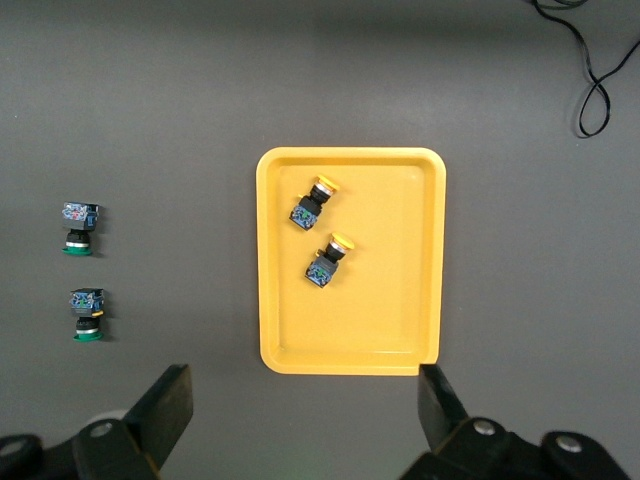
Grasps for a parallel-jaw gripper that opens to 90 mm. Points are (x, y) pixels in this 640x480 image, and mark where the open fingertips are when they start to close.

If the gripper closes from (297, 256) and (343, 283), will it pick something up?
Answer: Yes

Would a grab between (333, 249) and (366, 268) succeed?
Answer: No

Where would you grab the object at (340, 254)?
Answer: [[312, 246], [344, 268]]

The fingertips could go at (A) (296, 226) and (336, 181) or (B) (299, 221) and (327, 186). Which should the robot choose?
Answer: A

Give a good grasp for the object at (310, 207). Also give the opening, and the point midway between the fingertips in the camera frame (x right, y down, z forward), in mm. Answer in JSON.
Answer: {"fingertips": [[299, 191], [328, 213]], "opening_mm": 53, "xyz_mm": [-12, -57, 569]}

